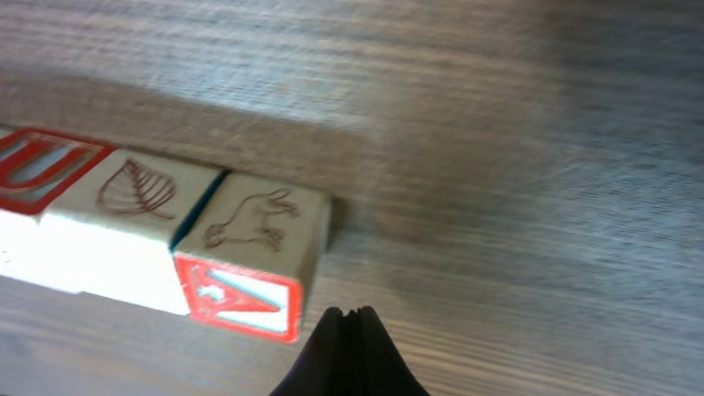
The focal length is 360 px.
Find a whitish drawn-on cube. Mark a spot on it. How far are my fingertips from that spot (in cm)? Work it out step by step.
Where the fingertips would meet: at (349, 325), depth ~ 9.5 cm
Whitish drawn-on cube: at (248, 253), depth ~ 7.8 cm
Ahead = object depth - fingertip depth = 7.8 - 9.5 = -1.7 cm
Right of the fingertips ~ -2.2 cm
Down from the fingertips ~ -2.2 cm
Straight-line distance = sqrt(ahead**2 + right**2 + down**2) = sqrt((-1.7)**2 + (-2.2)**2 + (-2.2)**2) = 3.5 cm
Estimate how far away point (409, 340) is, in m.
0.137
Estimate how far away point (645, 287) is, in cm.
9.8
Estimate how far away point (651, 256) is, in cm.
9.1
